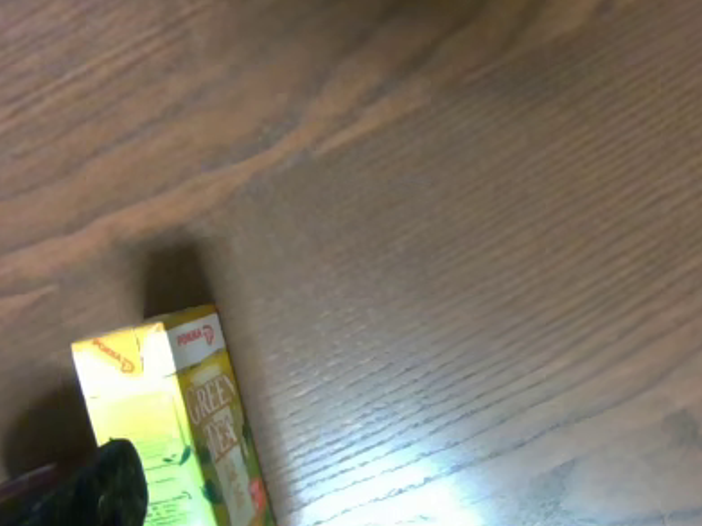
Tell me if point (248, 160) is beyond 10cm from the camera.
yes
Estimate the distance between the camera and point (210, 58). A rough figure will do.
28cm
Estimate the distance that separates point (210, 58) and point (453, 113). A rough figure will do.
11cm
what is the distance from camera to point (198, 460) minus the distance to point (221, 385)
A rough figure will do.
-4cm
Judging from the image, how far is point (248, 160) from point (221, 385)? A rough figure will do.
10cm
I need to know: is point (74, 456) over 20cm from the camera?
yes
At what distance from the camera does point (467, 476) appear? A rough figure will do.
27cm
